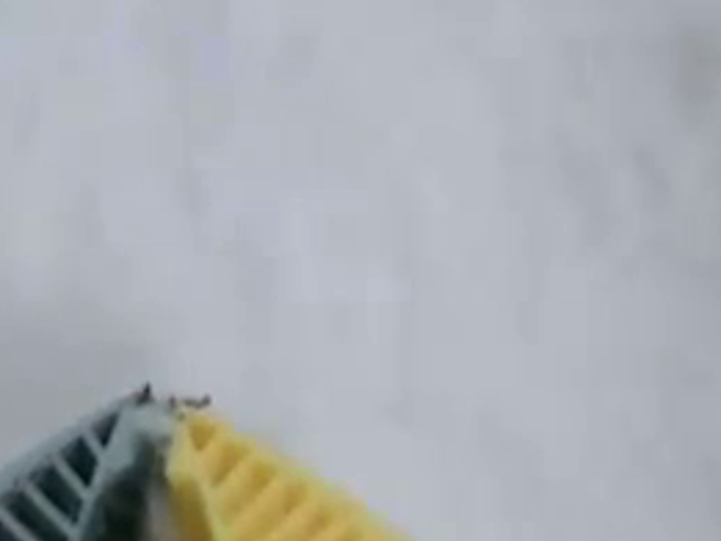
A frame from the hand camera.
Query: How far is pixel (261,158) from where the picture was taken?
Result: Somewhere near 17.7 cm.
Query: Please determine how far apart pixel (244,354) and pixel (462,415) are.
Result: I get 3.0 cm.
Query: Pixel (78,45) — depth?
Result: Roughly 18.3 cm from the viewpoint.
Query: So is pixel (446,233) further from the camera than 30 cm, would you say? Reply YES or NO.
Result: NO
